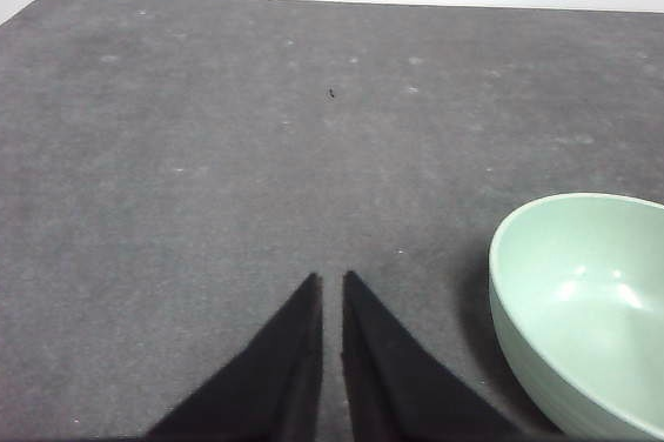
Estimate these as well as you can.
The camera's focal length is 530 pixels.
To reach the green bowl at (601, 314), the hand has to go right.
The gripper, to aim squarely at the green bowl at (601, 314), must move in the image down.
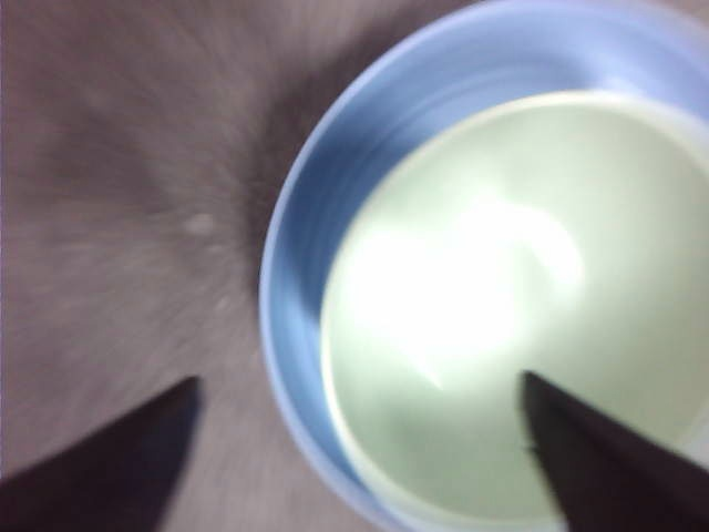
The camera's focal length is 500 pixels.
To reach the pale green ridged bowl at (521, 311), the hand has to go right.
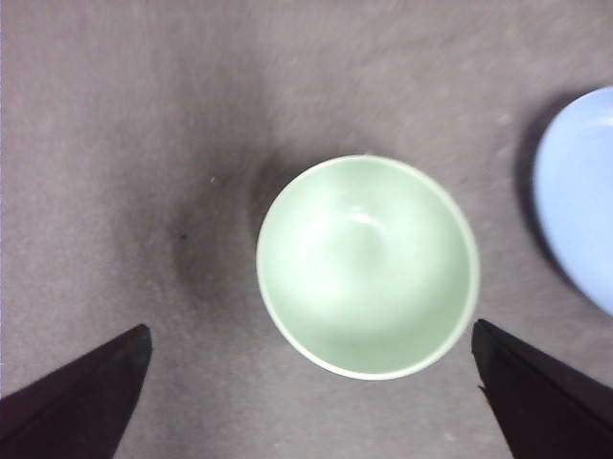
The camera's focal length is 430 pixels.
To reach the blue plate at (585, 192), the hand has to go right.
